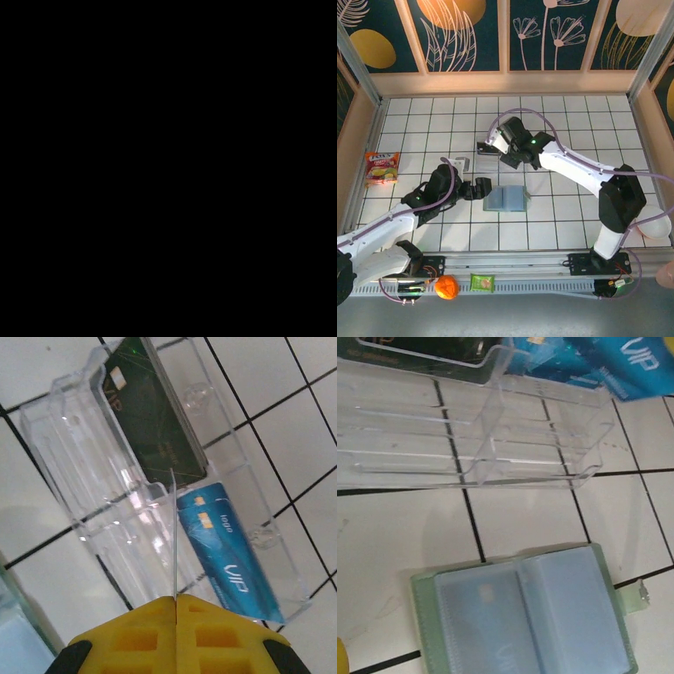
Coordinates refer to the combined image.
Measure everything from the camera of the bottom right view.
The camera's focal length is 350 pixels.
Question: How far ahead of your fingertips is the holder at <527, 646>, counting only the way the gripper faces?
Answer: 9.4 cm

